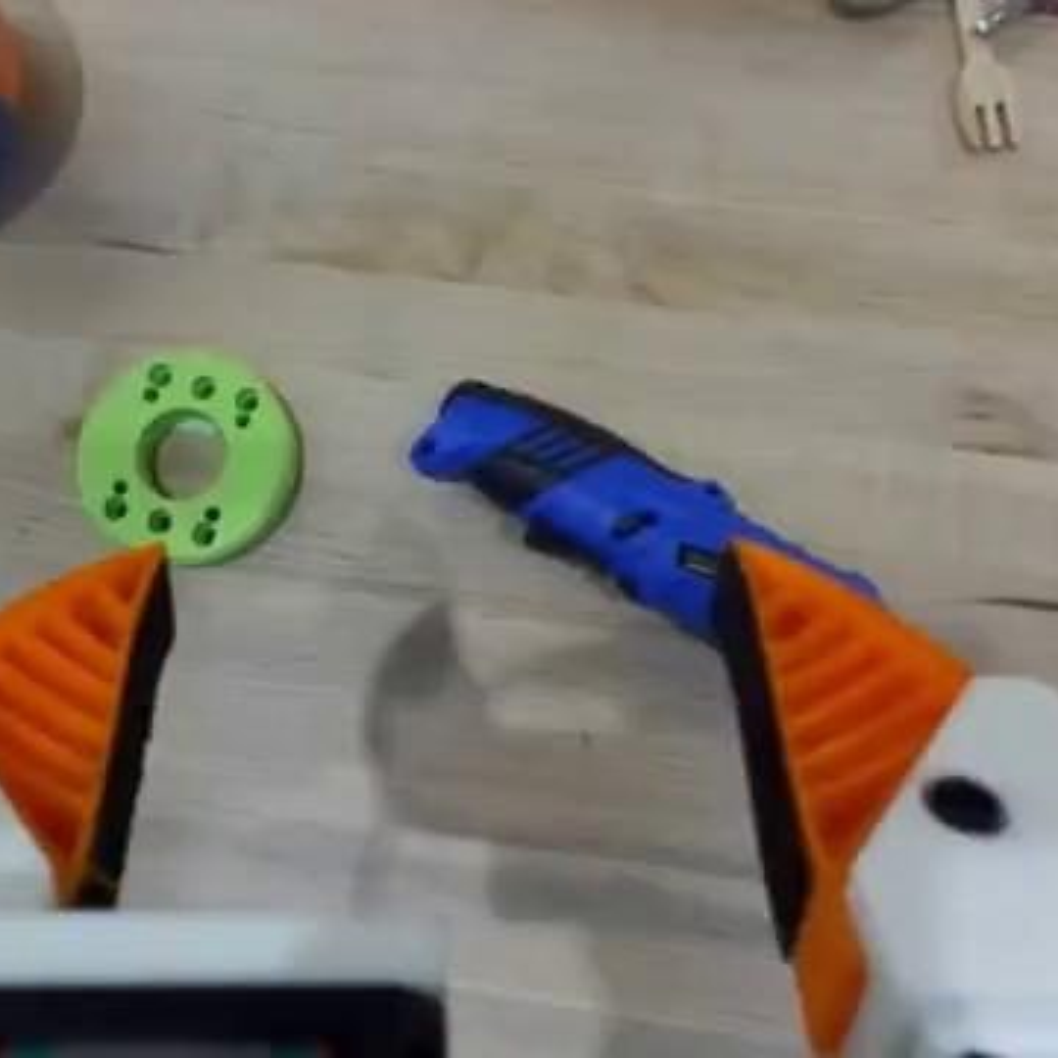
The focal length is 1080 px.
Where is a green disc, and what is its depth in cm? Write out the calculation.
Location: (186, 386)
Endpoints: (83, 421), (292, 491)
Size in pixels = √((292 - 83)² + (491 - 421)²) = 220 px
True size ≈ 9.2 cm
Depth = focal length × true size / size in pixels = 1080 × 9.2 / 220 = 45.2 cm
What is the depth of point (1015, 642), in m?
0.421
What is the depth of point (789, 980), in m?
0.409
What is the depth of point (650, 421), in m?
0.445
